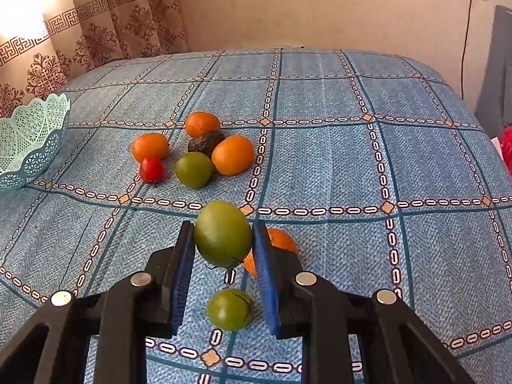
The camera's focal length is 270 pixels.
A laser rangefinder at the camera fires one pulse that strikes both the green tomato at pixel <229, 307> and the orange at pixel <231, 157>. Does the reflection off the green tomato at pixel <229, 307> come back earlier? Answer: yes
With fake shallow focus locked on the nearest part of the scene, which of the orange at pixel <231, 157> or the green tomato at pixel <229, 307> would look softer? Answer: the orange
